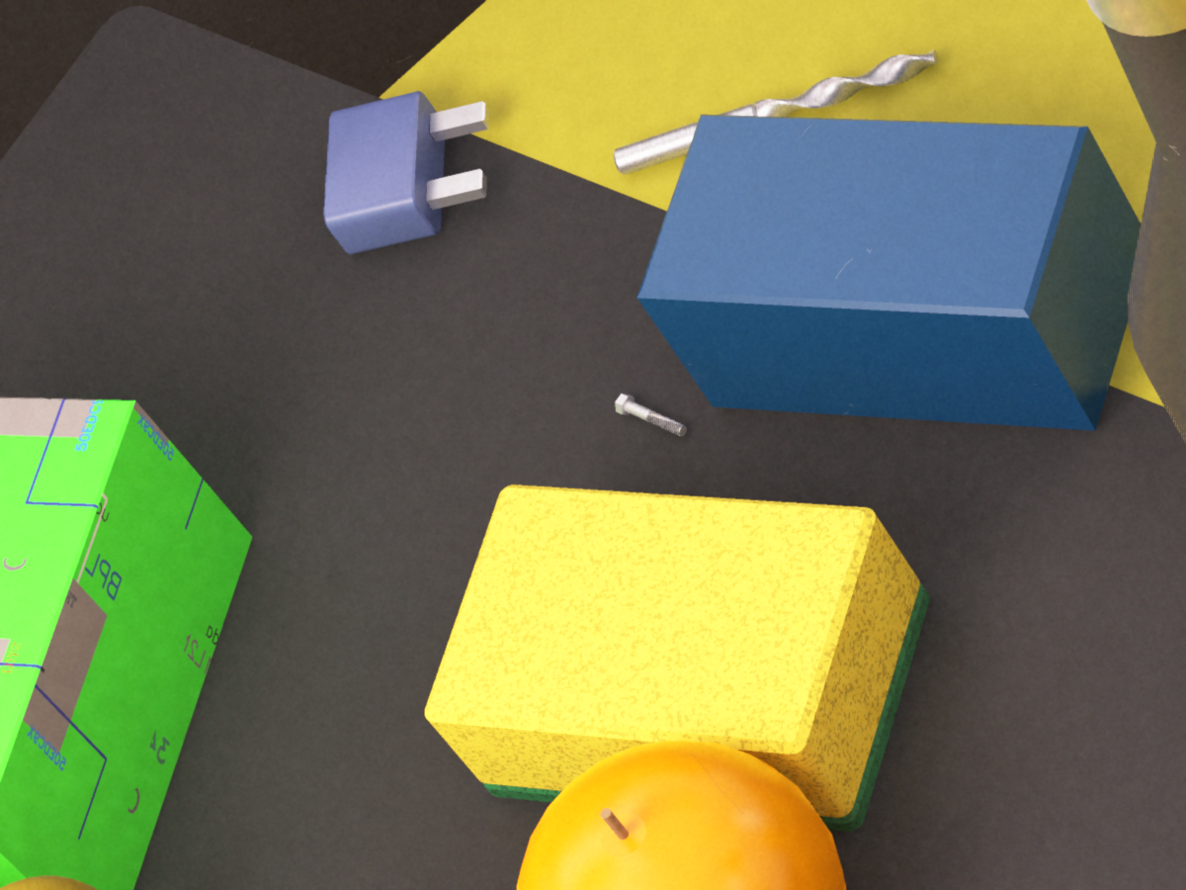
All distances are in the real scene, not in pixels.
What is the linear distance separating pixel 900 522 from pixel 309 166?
0.223 m

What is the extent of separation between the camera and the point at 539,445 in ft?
4.135

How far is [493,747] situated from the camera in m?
1.180

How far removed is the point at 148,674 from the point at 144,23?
234mm

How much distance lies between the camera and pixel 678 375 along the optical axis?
125.5 cm

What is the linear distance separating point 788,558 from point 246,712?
0.164m

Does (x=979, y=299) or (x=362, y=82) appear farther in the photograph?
(x=362, y=82)

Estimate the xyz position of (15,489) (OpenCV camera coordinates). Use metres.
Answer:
(-0.140, 0.011, 1.229)

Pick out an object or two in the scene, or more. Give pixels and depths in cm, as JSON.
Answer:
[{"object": "charger", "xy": [395, 170], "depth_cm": 130.4}, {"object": "block", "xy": [896, 269], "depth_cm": 117.8}]

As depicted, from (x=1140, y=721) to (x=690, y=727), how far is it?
4.03 inches

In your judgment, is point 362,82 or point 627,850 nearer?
point 627,850

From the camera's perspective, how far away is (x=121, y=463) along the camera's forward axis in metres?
1.225

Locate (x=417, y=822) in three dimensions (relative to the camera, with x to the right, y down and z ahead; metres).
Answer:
(-0.042, 0.090, 1.213)

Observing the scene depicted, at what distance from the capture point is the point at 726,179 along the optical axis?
3.978 ft

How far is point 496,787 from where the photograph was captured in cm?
120.2

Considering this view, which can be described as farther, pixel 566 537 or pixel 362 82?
pixel 362 82

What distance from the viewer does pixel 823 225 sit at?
1193mm

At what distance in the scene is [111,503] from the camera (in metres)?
1.222
